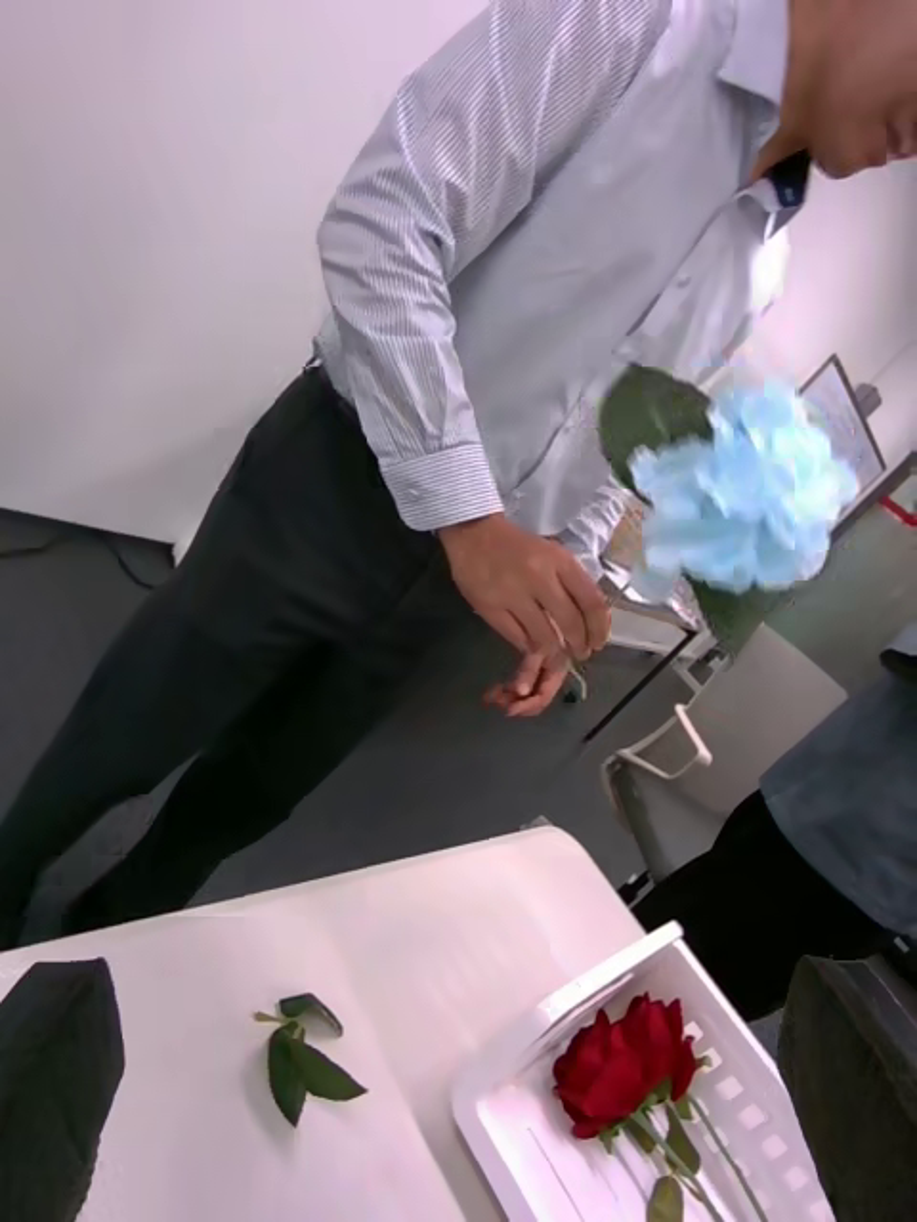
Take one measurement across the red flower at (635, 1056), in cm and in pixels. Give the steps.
True size ≈ 11.8 cm
Opposite edges: (555, 1092), (683, 1035)
Size in pixels = √((683 - 555)² + (1092 - 1035)²) = 140 px
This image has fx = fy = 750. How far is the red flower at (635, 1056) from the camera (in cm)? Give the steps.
Distance = focal length · true size / size in pixels = 750 · 11.8 / 140 = 63.2 cm
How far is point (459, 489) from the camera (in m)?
0.520
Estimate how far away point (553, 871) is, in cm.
86.8
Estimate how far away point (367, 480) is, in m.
0.653
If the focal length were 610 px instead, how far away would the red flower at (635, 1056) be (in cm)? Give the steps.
Distance = focal length · true size / size in pixels = 610 · 11.8 / 140 = 51.4 cm
